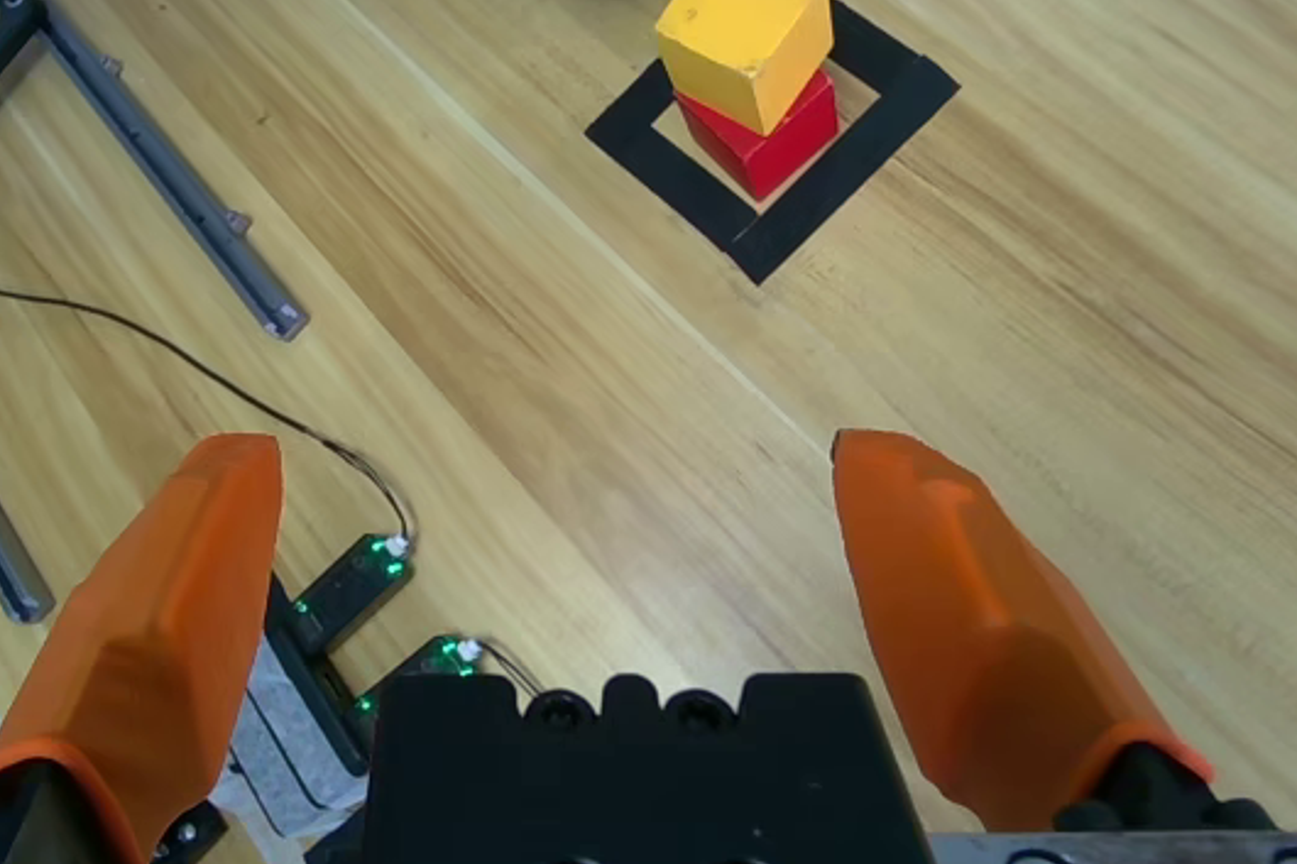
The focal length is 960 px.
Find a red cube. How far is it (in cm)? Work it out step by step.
Location: (762, 160)
Endpoints: (707, 149), (837, 129)
Span in the image = sqrt((837 - 707)^2 + (149 - 129)^2) = 132 px
True span ≈ 4.9 cm
Depth = focal length * true span / span in the image = 960 * 4.9 / 132 = 35.6 cm
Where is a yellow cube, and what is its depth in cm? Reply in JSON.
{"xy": [747, 25], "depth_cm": 29.8}
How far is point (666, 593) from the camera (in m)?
0.36
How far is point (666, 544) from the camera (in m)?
0.36
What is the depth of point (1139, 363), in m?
0.31
